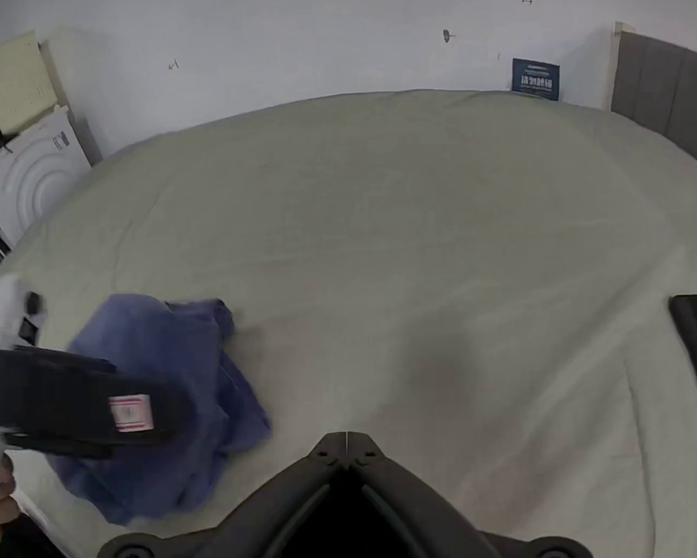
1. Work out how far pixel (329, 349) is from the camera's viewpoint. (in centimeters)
22.4 cm from the camera.
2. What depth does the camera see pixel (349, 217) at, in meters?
Around 0.338 m.
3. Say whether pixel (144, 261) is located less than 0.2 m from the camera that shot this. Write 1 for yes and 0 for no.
0
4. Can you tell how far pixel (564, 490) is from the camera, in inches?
Estimated at 4.8 in.
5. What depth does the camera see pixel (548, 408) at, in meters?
Approximately 0.162 m.
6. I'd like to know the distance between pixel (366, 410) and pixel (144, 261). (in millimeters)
Around 349 mm, point to point.
